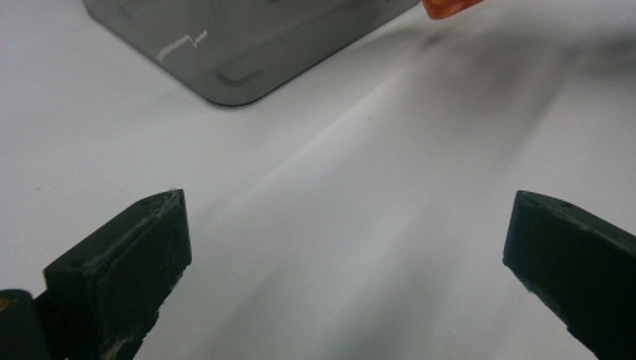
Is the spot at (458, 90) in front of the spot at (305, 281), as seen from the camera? no
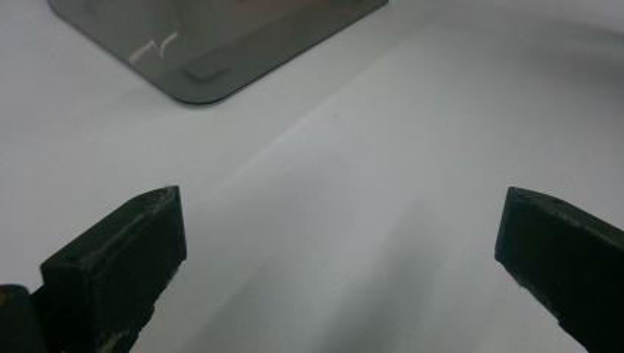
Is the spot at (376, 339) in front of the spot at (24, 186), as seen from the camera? yes
